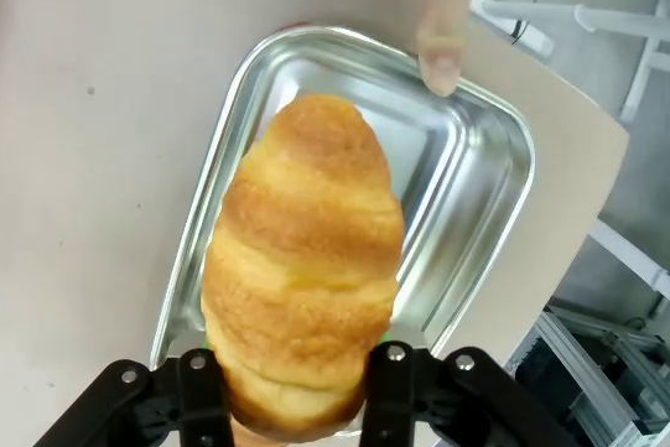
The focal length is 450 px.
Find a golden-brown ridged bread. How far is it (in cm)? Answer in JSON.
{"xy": [305, 248], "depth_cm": 9.4}
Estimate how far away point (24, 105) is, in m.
0.199
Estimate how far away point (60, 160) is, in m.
0.209
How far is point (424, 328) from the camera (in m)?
0.203
